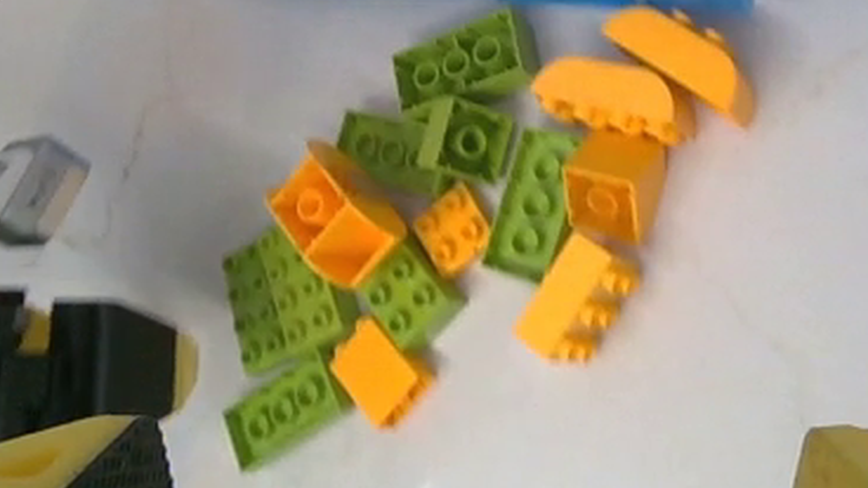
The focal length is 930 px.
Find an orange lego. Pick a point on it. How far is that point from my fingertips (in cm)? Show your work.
Where the fingertips would meet: pixel (478, 463), depth ≈ 9.4 cm
Orange lego: pixel (597, 95), depth ≈ 36.9 cm
Forward = object depth - fingertip depth = 36.9 - 9.4 = 27.5 cm
Right of the fingertips ≈ 5.2 cm
Down from the fingertips ≈ -4.8 cm
Distance = sqrt(forward^2 + right^2 + down^2) = sqrt(27.5^2 + 5.2^2 + (-4.8)^2) = 28.4 cm
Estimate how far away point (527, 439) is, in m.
0.38
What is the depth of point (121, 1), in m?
0.58
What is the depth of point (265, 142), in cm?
49.2
